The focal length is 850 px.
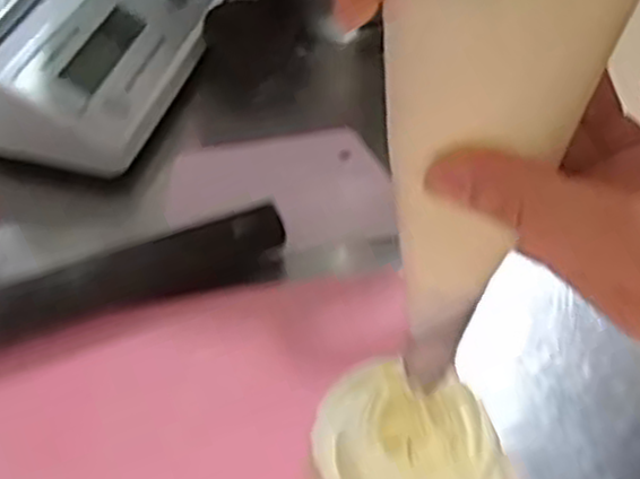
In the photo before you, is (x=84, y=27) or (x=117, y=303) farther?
(x=84, y=27)

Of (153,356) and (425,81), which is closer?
(425,81)

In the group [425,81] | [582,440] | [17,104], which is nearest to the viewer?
[425,81]

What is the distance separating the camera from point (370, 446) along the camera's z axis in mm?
302

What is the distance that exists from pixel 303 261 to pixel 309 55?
198 mm

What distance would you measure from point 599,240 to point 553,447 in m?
0.192

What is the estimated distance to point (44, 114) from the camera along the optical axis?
454 mm

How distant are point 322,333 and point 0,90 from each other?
219mm

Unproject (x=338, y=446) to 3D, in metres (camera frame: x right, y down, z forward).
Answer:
(0.006, 0.072, 0.301)

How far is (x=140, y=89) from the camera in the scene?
489 mm

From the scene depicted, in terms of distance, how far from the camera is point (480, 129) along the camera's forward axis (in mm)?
215

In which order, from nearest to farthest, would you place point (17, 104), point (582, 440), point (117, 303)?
point (582, 440)
point (117, 303)
point (17, 104)

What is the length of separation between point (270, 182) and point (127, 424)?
16.1 cm

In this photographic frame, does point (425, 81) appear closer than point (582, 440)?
Yes

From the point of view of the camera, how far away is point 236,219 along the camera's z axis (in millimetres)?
422

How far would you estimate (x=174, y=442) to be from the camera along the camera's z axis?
0.354 metres

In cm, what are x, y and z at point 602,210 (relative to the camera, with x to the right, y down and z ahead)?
(6.7, -0.7, 20.2)

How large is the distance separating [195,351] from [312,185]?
0.432 ft

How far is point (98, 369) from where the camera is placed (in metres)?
0.379

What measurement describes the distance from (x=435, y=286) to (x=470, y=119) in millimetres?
56

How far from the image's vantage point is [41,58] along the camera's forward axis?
46.6 cm

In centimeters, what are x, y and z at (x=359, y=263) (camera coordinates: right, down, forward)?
(2.0, 1.2, 43.5)

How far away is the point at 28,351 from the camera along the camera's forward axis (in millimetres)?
388
